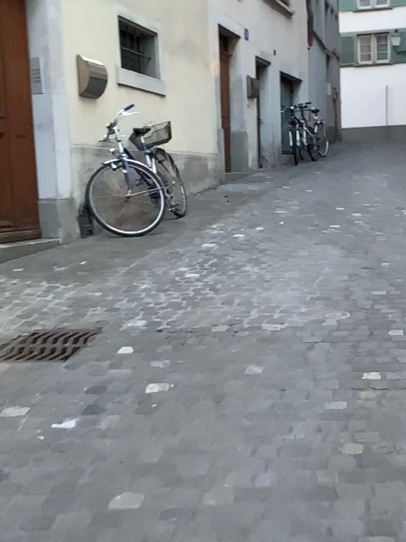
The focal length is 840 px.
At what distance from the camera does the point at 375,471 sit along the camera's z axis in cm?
267

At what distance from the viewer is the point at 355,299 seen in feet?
15.2

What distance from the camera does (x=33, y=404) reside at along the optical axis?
3.48 m

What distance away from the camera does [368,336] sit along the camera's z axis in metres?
4.02

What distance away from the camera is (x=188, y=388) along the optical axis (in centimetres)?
353

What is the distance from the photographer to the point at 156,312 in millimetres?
4704

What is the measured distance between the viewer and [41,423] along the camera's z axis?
10.8 feet

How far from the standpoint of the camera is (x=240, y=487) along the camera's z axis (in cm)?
265

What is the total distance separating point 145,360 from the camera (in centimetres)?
392
